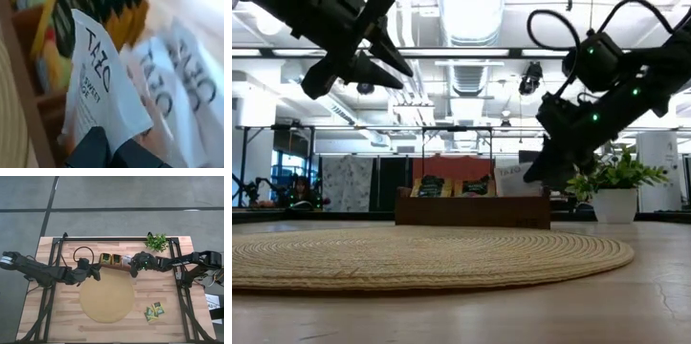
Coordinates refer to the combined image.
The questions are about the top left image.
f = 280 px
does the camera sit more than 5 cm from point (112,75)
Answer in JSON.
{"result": true}

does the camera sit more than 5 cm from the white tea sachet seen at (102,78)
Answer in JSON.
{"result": true}

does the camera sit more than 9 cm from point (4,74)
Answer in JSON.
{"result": true}

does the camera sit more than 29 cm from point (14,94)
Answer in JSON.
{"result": false}

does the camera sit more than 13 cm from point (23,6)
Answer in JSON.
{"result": true}

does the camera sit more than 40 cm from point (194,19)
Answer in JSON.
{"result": false}

